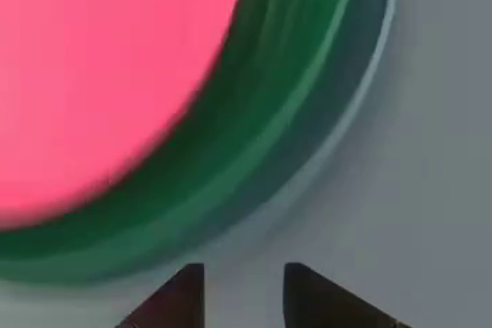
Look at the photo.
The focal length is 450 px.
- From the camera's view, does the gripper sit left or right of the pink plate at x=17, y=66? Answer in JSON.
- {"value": "right"}
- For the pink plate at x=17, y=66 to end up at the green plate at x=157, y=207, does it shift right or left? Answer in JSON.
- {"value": "right"}
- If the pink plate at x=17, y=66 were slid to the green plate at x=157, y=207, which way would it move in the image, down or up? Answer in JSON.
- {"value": "down"}
